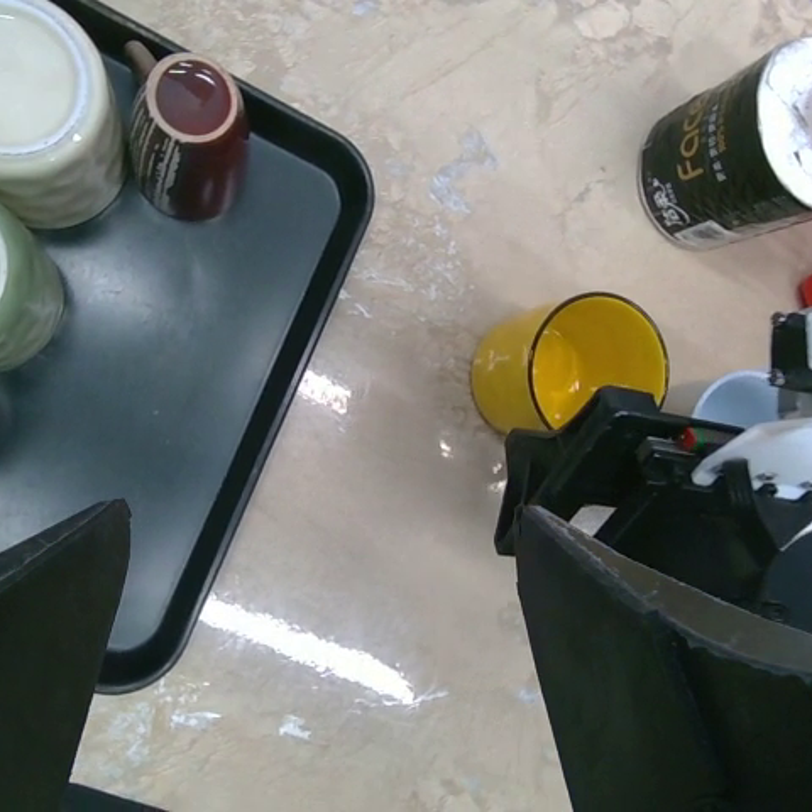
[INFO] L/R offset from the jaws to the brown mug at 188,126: 2.6 inches left
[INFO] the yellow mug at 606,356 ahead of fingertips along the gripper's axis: 8.5 inches
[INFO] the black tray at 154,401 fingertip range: 10.2 inches
